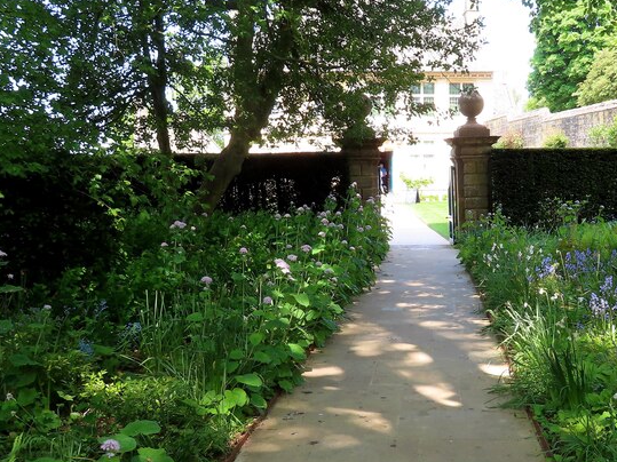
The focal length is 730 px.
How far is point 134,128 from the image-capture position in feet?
32.8

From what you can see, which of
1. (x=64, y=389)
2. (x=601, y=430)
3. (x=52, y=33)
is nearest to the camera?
(x=601, y=430)

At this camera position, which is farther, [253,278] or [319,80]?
[319,80]

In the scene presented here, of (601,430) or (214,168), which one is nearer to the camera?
(601,430)

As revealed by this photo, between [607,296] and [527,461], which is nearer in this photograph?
[527,461]

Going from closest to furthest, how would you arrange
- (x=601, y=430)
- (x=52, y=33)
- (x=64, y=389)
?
(x=601, y=430) < (x=64, y=389) < (x=52, y=33)

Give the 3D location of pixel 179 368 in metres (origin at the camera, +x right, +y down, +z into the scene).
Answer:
(-0.76, 0.82, 4.41)

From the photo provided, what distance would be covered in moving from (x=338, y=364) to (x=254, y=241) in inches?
110

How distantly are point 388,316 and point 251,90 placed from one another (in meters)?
4.12

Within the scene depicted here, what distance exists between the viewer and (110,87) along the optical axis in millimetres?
9871

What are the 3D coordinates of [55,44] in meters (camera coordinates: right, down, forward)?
(-2.37, -1.76, 7.31)

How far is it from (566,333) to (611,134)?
15729 mm

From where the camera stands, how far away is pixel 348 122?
1135 centimetres

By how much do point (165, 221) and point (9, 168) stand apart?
220 centimetres

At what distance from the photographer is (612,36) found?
31.6ft

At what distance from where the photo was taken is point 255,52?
10398 millimetres

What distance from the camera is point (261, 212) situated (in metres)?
11.9

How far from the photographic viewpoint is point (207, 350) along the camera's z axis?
451cm

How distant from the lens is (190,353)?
15.3 ft

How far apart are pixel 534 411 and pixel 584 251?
374cm

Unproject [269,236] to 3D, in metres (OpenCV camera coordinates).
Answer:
(-0.48, 0.07, 9.45)

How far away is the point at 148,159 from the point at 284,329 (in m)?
3.17

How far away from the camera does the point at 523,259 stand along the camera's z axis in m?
7.78
